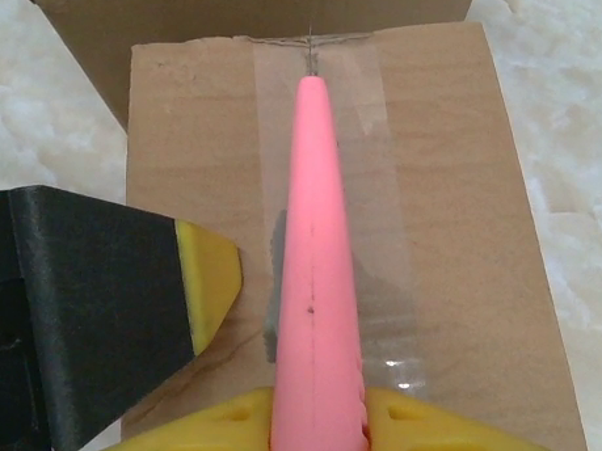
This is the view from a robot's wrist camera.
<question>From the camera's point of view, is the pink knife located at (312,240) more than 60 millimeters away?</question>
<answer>yes</answer>
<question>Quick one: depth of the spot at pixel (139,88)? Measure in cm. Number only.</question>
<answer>18.3</answer>
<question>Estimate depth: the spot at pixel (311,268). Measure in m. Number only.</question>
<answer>0.084</answer>
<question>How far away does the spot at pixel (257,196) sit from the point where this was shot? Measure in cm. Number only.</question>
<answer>17.1</answer>
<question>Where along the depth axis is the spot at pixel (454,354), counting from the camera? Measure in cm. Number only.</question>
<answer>15.7</answer>
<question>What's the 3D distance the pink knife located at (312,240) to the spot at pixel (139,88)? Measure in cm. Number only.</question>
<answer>12.3</answer>
